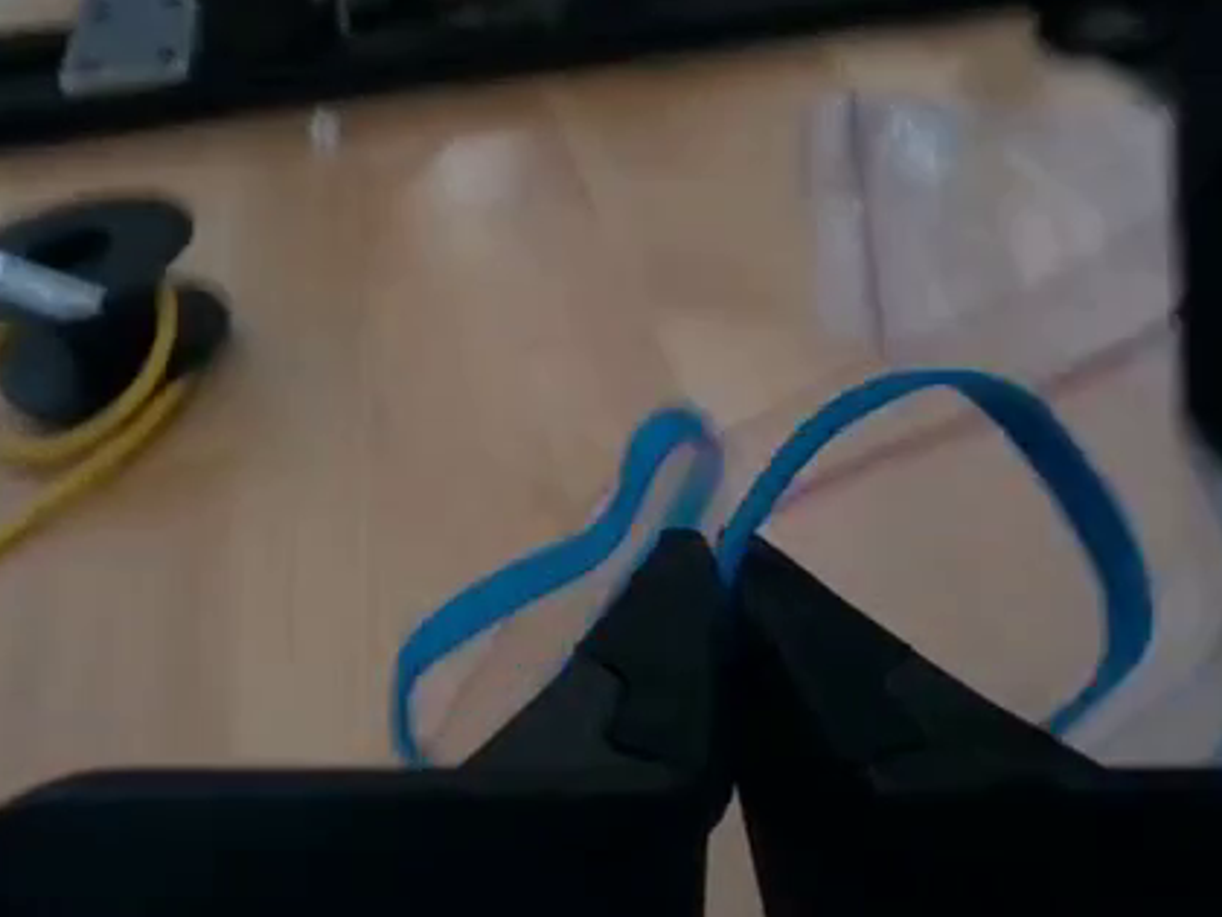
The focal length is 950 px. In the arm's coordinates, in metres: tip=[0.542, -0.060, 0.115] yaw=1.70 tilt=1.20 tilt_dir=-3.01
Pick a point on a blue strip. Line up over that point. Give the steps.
Blue strip: at (673, 429)
Spot straight below the gripper: below the image
Offset right in the image ≈ -0.003 m
Offset up in the image ≈ 0.126 m
Image right, in the arm's axes = (cos(yaw), sin(yaw)) = (cos(1.70), sin(1.70)) = (-0.129, 0.992)
Image up, in the arm's axes = (-sin(yaw), cos(yaw)) = (-0.992, -0.129)
Move = offset right · image right + offset up · image up = -0.003 · (-0.129, 0.992) + 0.126 · (-0.992, -0.129) = (-0.125, -0.019) m
Goal = tip + move = (0.542, -0.060) + (-0.125, -0.019) = (0.417, -0.079) m
Distance to move = √((-0.125)² + (-0.019)²) = 0.126 m
Already lined up (within 0.02 m)? 0.126 ≥ 0.02, so no
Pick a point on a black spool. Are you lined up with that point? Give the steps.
Black spool: at (103, 240)
Spot straight below the gripper: below the image
Offset right in the image ≈ -0.166 m
Offset up in the image ≈ 0.165 m
Image right, in the arm's axes = (cos(yaw), sin(yaw)) = (cos(1.70), sin(1.70)) = (-0.129, 0.992)
Image up, in the arm's axes = (-sin(yaw), cos(yaw)) = (-0.992, -0.129)
Move = offset right · image right + offset up · image up = -0.166 · (-0.129, 0.992) + 0.165 · (-0.992, -0.129) = (-0.142, -0.186) m
Goal = tip + move = (0.542, -0.060) + (-0.142, -0.186) = (0.400, -0.246) m
Distance to move = √((-0.142)² + (-0.186)²) = 0.234 m
Lined up (within 0.02 m)? 0.234 ≥ 0.02, so no
